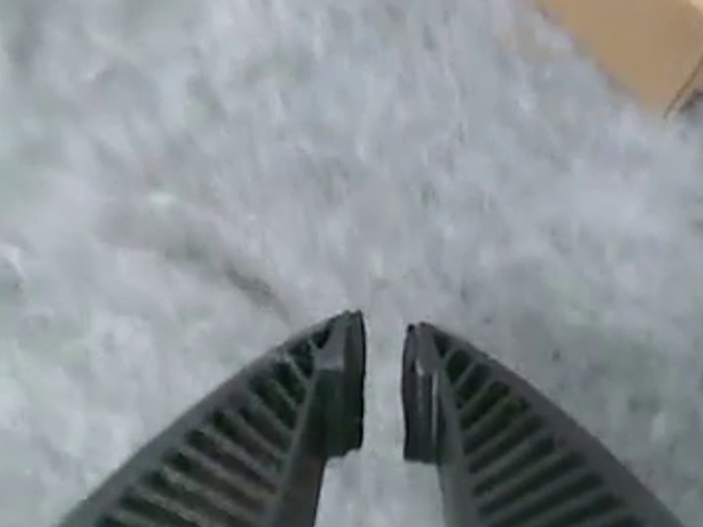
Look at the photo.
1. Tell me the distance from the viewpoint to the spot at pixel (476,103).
around 16.6 centimetres
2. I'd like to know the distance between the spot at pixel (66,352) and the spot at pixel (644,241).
around 10.5 centimetres
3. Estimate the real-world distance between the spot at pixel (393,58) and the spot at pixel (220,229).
around 4.7 centimetres
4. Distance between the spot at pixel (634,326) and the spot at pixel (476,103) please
around 5.0 centimetres
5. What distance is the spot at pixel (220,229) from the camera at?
around 16.7 centimetres
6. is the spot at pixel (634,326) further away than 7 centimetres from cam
yes
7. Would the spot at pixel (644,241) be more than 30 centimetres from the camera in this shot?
no
